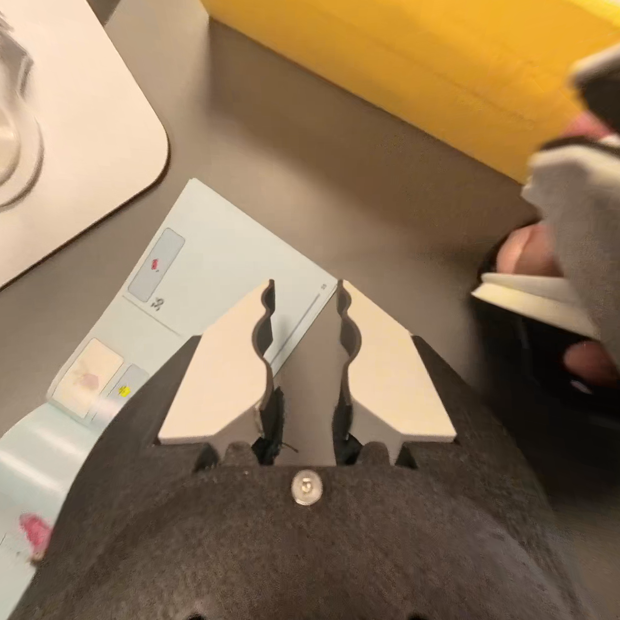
Find the distance between the spot at x=279, y=119 and the camera. Report lengths in m. Just the number.
=> 0.18
how far between the spot at x=280, y=431 and the spot at x=38, y=472
Report lengths in m. Just the number.
=> 0.16
Need the farther of the spot at x=38, y=472 and the spot at x=189, y=425 from the camera.
=> spot at x=38, y=472
